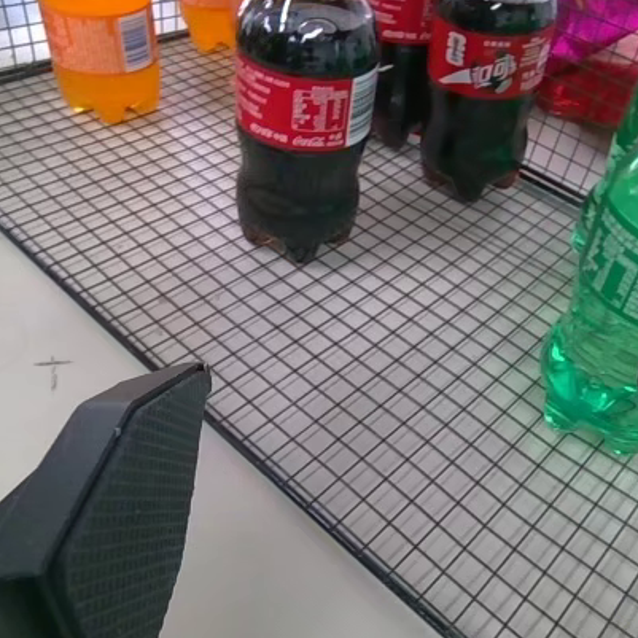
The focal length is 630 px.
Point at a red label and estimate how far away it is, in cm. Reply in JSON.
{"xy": [479, 66], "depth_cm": 31.0}
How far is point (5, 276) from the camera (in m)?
0.292
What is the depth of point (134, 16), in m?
0.356
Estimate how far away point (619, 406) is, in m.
0.239
